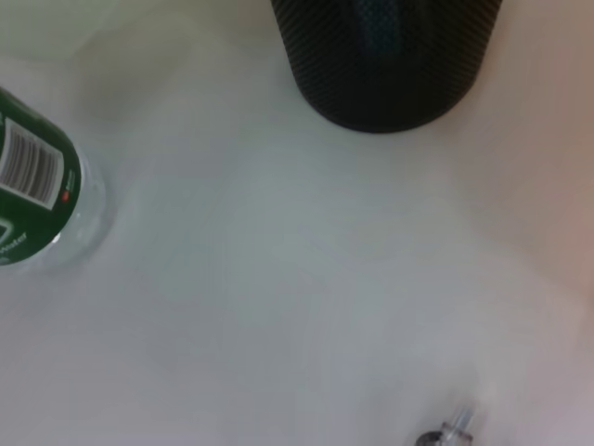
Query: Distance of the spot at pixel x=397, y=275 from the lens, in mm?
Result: Somewhere near 214 mm.
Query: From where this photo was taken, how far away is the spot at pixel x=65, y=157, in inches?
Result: Around 8.1 in.
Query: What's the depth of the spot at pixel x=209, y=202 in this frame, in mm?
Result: 233 mm or so.
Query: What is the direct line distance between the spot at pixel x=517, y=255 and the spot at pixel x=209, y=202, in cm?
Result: Estimated: 12.2 cm.
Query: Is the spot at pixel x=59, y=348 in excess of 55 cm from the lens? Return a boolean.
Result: false
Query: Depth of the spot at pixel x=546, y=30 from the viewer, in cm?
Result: Depth: 23.0 cm.
